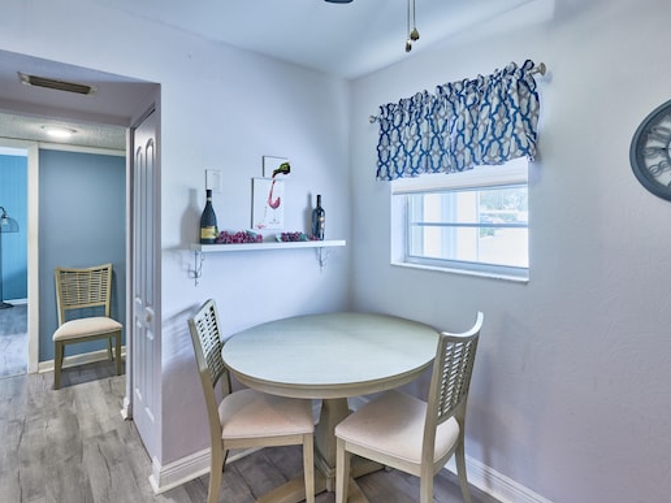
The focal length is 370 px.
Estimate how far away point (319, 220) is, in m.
2.518
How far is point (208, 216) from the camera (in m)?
2.016
